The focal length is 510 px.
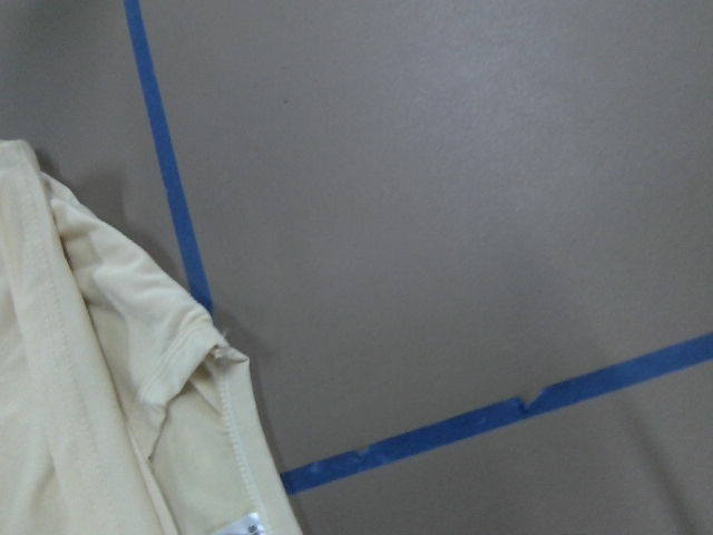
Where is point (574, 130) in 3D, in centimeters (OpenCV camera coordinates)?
(10.2, -6.4, 24.3)

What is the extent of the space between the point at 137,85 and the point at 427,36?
0.565ft

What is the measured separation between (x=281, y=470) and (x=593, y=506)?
0.436ft

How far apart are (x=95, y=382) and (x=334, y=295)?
0.13m

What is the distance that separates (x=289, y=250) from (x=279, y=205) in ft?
0.08

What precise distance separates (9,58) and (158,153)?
0.14 m

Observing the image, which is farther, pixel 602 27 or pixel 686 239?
pixel 602 27

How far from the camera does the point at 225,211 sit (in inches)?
10.80

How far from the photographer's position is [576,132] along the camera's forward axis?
0.24 meters

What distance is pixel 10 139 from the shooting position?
31.9cm

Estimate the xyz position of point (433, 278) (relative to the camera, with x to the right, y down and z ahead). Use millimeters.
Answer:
(36, 6, 242)

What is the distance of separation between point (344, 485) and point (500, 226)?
5.39 inches

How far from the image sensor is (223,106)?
29.0 cm

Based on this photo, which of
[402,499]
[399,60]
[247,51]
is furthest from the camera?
[247,51]

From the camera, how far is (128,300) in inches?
10.65

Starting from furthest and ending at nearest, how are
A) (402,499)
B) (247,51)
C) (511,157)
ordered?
(247,51), (511,157), (402,499)

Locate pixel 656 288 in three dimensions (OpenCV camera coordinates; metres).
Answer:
(0.128, 0.010, 0.220)

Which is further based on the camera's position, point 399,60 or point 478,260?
point 399,60

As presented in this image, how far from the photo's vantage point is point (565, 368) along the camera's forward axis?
0.22 m

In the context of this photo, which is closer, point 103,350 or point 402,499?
point 402,499

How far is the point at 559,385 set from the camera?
21.9 cm

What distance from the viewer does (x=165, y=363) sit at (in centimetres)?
25.7

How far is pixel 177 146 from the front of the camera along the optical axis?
0.29 meters
